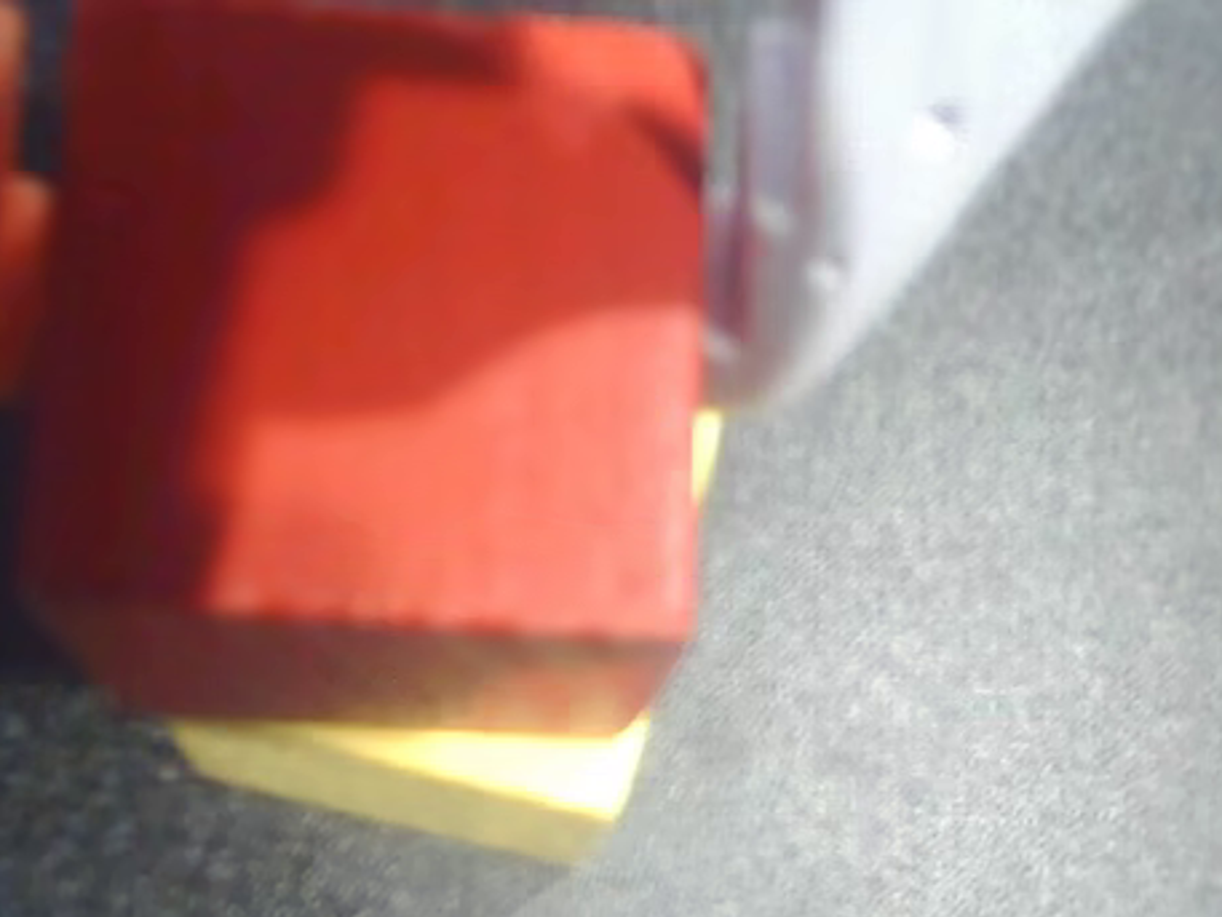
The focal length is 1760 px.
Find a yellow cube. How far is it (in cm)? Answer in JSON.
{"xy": [533, 795], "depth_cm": 11.5}
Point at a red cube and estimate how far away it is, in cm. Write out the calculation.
Position in the image: (373, 386)
Endpoints: (43, 349), (700, 378)
Size in the image = √((700 - 43)² + (378 - 349)²) = 658 px
Real size ≈ 3.6 cm
Distance = focal length × real size / size in the image = 1760 × 3.6 / 658 = 9.6 cm
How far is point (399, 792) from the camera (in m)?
0.124
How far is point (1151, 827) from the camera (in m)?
0.143
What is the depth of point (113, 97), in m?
0.095
